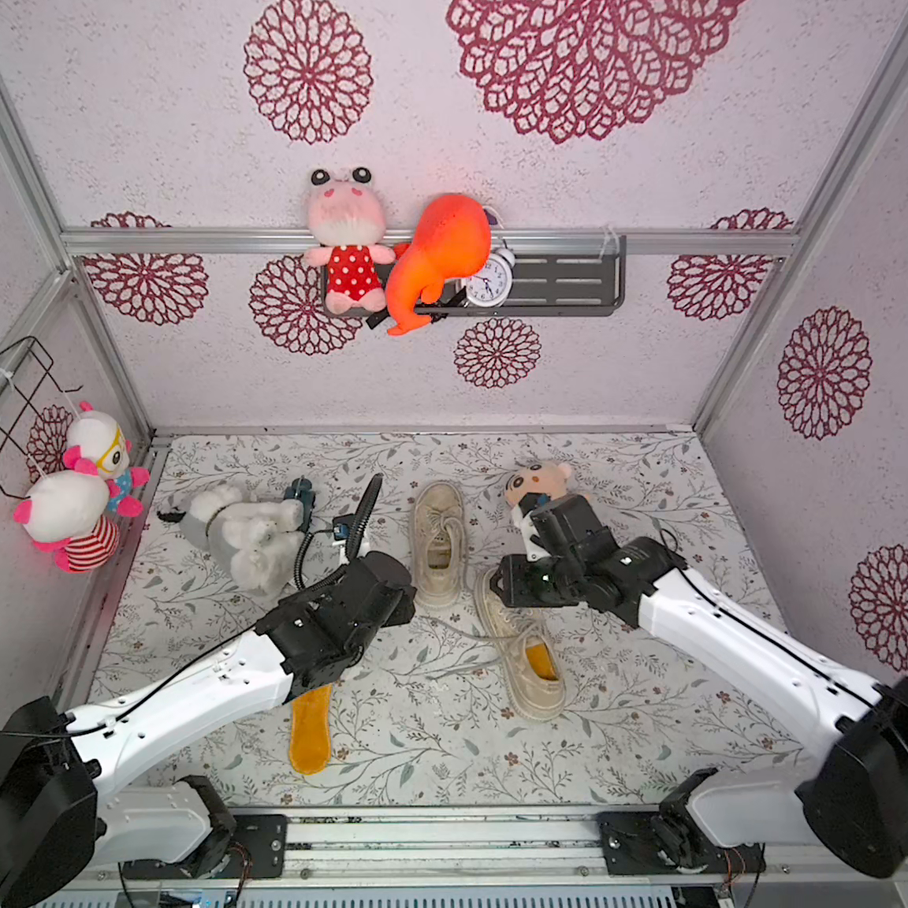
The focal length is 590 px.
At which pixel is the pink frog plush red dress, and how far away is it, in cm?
(348, 213), 83.5 cm
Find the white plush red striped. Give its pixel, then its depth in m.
(62, 515), 0.867 m
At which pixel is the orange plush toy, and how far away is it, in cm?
(450, 241), 84.3 cm
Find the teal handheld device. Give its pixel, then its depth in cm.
(300, 489), 102.3 cm
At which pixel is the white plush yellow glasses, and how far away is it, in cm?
(96, 444), 95.5 cm
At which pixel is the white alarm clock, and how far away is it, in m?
(492, 287), 0.919 m
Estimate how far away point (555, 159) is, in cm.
87.2
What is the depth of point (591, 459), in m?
1.197
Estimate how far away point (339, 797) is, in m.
0.797
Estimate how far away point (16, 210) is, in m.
0.872
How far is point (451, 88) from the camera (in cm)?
79.4
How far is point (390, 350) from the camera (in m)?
1.136
